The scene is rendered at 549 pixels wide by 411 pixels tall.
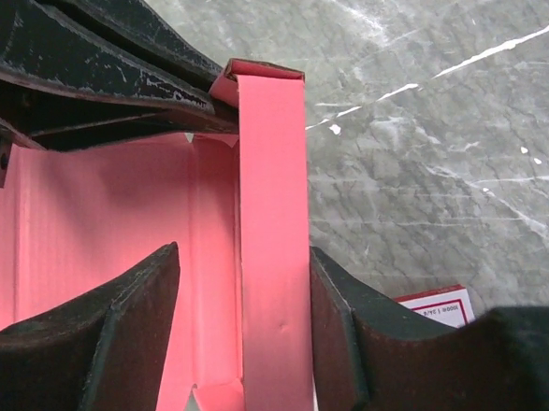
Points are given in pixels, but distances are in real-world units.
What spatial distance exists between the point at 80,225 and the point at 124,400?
0.109 m

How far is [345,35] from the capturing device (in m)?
0.293

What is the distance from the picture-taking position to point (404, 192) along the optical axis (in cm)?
27.7

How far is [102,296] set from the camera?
93mm

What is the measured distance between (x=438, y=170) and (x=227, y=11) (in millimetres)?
194

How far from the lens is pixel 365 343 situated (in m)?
0.068

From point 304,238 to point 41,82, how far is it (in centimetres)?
8.2

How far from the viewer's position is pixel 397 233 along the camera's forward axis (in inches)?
10.82

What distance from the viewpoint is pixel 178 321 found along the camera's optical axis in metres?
0.184

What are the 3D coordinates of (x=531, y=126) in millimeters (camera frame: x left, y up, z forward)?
(-168, 52, 271)

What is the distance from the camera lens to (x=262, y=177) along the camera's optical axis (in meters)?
0.121

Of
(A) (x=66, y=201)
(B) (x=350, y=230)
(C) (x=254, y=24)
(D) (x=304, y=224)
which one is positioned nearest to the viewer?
(D) (x=304, y=224)

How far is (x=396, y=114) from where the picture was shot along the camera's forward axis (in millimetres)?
283

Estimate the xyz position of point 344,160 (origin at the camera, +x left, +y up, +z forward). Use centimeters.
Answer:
(-4.8, 3.1, 28.4)

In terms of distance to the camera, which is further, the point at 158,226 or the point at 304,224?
the point at 158,226

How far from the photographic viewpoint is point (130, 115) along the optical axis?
13.8cm

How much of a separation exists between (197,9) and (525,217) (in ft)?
0.903

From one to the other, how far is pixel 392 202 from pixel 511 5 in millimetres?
157

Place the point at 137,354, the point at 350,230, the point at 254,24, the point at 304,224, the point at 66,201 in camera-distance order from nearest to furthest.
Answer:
the point at 137,354 < the point at 304,224 < the point at 66,201 < the point at 350,230 < the point at 254,24

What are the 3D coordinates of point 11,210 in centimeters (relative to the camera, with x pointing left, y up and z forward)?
(11.2, -0.2, 16.6)

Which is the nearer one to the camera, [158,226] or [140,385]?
[140,385]

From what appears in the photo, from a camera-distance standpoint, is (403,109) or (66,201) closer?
(66,201)

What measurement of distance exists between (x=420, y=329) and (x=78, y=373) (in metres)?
0.058
